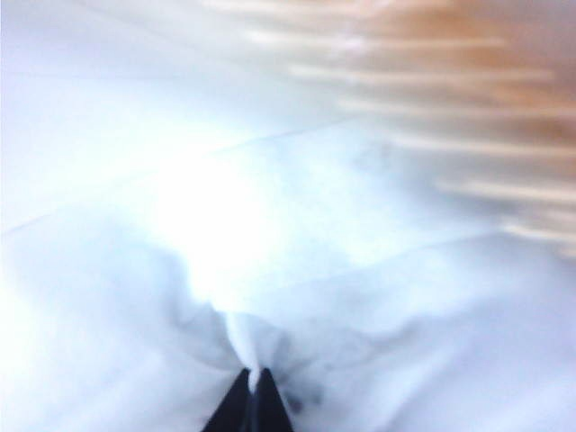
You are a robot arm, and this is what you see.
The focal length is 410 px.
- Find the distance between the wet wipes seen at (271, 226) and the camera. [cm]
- 11 centimeters
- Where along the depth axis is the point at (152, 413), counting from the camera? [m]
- 0.10 meters
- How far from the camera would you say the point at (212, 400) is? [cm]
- 10 centimeters
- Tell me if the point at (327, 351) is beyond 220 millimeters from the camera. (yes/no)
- no
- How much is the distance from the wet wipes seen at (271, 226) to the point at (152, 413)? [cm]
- 6 centimeters
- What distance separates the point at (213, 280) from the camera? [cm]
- 11 centimeters
